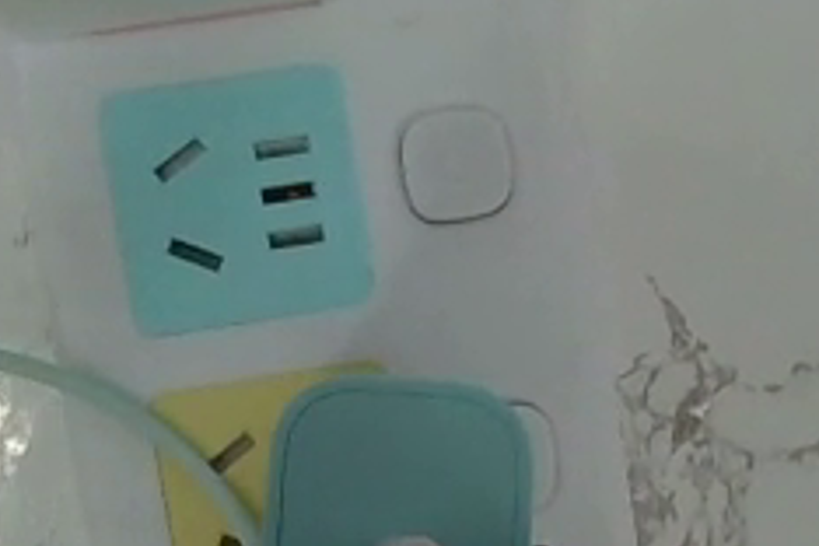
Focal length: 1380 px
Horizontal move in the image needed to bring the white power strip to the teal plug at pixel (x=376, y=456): left.
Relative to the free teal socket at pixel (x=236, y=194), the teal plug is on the right in the image.
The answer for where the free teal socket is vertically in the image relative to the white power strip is up.
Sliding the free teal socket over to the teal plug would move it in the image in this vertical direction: down.
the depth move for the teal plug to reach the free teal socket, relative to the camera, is farther
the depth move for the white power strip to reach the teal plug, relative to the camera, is closer
